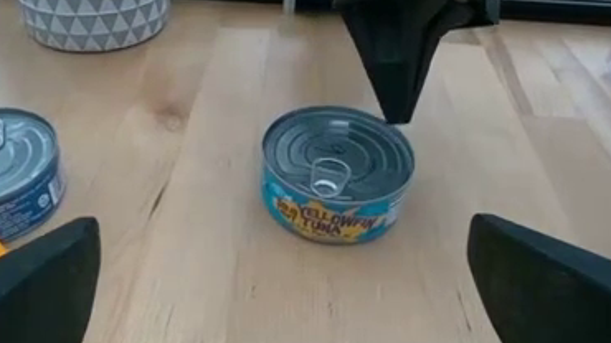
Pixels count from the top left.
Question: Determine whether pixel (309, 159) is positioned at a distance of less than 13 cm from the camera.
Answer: Nope.

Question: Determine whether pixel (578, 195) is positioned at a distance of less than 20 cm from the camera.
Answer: Nope.

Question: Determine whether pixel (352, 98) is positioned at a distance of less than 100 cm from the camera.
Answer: Yep.

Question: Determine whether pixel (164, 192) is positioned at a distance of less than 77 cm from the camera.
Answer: Yep.

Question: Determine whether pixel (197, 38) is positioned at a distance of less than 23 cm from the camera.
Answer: Nope.

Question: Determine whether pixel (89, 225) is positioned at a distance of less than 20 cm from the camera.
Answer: Yep.

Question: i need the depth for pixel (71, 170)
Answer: 32.1 cm.

